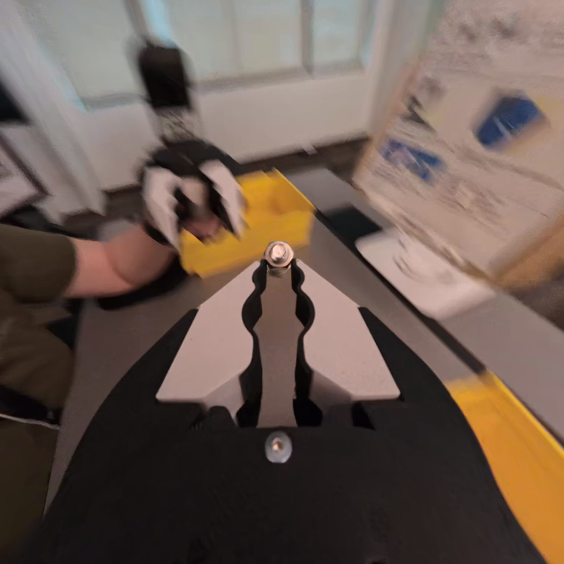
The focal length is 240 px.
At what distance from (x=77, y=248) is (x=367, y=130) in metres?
3.793

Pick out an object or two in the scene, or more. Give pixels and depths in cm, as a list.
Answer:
- cardboard box [457, 152]: 31.6 cm
- silver bolt [277, 252]: 13.6 cm

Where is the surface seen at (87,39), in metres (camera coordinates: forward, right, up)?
(1.875, -1.537, 1.919)

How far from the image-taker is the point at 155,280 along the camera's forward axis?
1.650 feet

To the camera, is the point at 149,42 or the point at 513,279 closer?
the point at 149,42

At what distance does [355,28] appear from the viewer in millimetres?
2510

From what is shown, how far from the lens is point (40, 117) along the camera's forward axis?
5.894 ft

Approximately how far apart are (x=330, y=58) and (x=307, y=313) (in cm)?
353.7

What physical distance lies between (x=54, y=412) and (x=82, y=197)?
105.48 inches

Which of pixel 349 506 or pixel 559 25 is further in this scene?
pixel 559 25

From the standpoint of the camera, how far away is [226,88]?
236.7cm

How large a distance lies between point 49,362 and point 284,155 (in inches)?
124.14

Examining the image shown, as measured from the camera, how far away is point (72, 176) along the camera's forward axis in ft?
6.570

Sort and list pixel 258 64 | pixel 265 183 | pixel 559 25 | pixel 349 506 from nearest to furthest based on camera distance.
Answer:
pixel 349 506
pixel 559 25
pixel 265 183
pixel 258 64

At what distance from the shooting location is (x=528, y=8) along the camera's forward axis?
0.252m

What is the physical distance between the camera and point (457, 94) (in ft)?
1.024

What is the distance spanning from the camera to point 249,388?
75 millimetres

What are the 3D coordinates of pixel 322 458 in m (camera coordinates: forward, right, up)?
(0.049, 0.008, -0.036)
